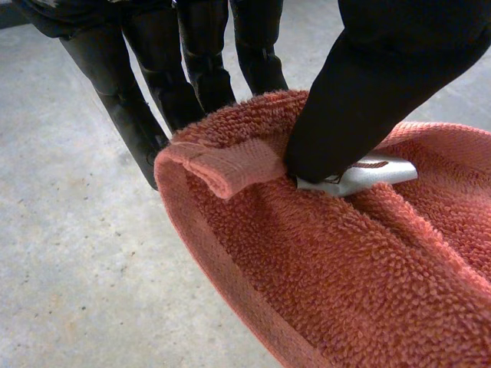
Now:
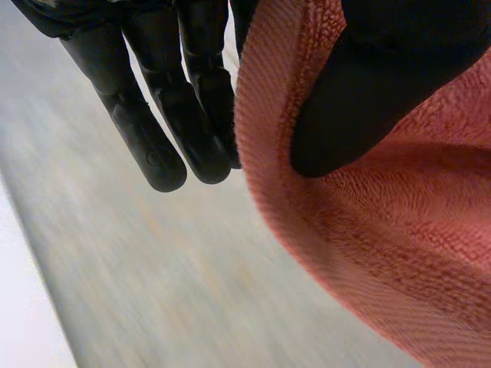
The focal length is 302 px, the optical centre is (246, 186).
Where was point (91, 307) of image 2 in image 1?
out of view
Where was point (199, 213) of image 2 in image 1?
out of view
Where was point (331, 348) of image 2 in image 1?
out of view
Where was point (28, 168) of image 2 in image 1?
out of view
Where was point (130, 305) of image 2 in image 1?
out of view
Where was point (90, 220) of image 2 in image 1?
out of view
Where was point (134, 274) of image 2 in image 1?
out of view
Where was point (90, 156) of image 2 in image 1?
[22, 344]
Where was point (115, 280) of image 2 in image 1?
out of view
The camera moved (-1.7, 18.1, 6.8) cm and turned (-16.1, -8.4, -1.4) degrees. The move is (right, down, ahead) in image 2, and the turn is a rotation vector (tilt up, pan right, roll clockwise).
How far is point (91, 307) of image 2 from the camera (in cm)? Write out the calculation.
Match in image 1: out of view, so can't triangulate
Estimated depth ≈ 54.8 cm
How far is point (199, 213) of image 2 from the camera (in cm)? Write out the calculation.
Match in image 1: out of view, so can't triangulate
Estimated depth ≈ 58.9 cm
